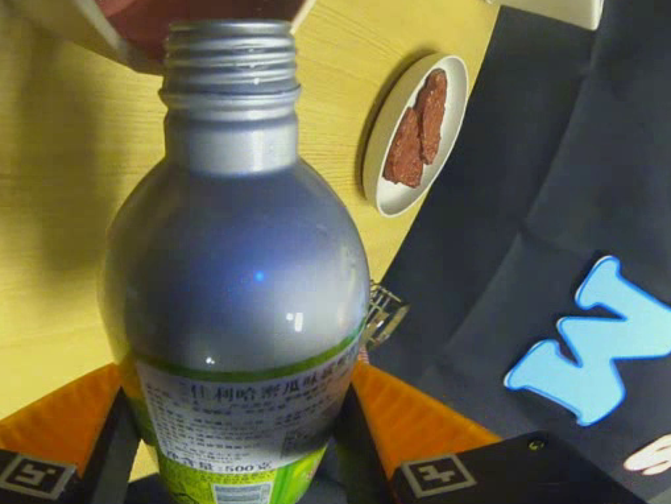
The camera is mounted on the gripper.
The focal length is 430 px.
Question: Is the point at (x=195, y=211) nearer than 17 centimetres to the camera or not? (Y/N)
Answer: Y

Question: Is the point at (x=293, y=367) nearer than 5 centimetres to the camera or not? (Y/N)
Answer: N

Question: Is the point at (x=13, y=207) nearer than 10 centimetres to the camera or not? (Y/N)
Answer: N

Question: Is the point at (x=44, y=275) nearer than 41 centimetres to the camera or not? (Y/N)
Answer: Y

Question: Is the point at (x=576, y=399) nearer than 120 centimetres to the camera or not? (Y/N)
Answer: Y

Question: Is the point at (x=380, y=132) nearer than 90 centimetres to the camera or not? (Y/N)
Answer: Y

